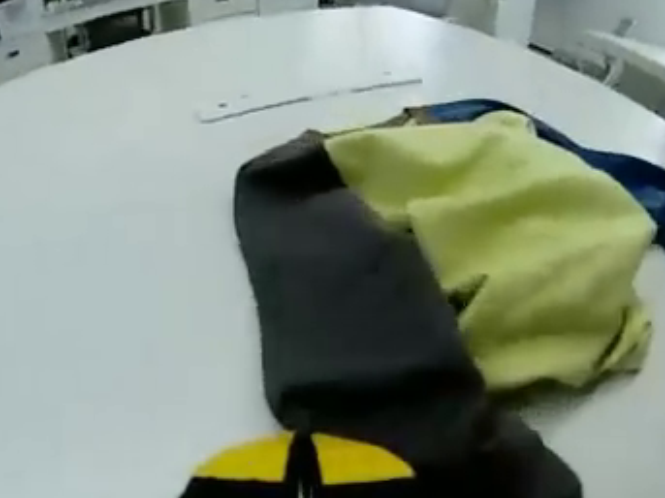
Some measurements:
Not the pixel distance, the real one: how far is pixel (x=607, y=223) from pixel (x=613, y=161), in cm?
22.0 cm
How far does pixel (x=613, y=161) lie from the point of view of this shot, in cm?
33.1 cm
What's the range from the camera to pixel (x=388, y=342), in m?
0.157 m
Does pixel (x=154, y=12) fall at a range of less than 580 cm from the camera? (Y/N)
Y
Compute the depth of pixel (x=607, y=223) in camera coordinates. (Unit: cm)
17.7 cm
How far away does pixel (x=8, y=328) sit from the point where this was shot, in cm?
19.0 cm
